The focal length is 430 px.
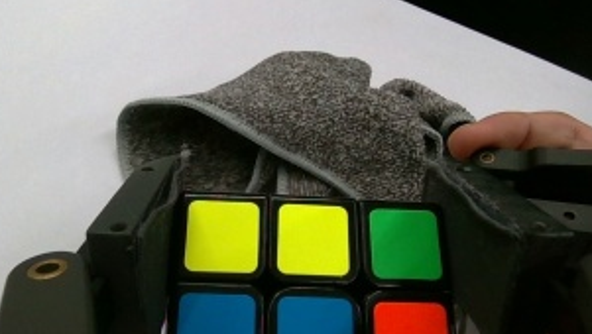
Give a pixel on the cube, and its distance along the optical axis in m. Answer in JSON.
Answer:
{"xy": [313, 331], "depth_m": 0.082}

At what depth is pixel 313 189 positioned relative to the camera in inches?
8.28

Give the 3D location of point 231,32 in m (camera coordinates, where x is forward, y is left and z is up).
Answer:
(0.347, 0.053, 0.109)

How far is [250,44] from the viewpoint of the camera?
34.1 cm

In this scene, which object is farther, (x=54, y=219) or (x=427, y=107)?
(x=427, y=107)

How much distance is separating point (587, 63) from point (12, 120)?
2.161 ft

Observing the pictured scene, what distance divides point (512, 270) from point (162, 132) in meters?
0.200

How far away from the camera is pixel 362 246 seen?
0.291ft

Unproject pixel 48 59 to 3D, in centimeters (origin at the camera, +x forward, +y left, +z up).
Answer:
(27.6, 16.7, 7.2)

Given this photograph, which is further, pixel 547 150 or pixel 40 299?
pixel 547 150

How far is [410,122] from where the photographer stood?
0.666ft

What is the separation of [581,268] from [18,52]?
325 mm

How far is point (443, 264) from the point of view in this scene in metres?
0.089

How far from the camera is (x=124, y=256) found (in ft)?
0.217

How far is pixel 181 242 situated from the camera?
85mm

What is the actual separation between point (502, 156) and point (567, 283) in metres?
0.093

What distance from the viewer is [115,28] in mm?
317

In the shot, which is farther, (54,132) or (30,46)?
(30,46)
